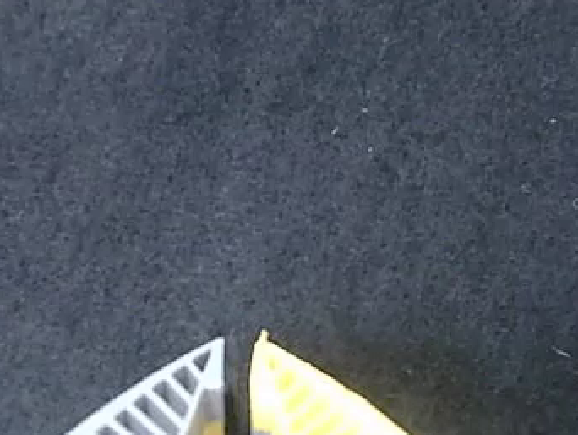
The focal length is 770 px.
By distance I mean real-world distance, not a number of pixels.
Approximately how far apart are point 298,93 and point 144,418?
0.07 meters

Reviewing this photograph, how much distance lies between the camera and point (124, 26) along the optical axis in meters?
0.15

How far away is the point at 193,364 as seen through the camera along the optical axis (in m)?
0.12

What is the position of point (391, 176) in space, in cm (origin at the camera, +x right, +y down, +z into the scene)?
(1.9, -0.8, 14.5)

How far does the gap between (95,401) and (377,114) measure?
7.5cm

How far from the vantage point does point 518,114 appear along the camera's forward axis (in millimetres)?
147

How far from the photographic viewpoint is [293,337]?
0.461 feet

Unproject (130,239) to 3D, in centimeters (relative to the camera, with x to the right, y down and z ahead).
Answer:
(-3.0, 0.4, 14.5)

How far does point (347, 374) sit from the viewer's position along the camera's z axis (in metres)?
0.14

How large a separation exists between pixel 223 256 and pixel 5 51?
0.197ft

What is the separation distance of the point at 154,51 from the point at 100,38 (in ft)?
0.04

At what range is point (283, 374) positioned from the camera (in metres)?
0.12

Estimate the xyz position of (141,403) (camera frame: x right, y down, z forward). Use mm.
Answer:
(-22, 27, 111)

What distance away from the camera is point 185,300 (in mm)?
142

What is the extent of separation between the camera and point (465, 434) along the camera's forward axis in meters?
0.14

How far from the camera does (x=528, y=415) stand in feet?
0.45

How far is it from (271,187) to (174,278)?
2.5 centimetres

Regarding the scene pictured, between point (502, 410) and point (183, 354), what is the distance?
0.06 metres
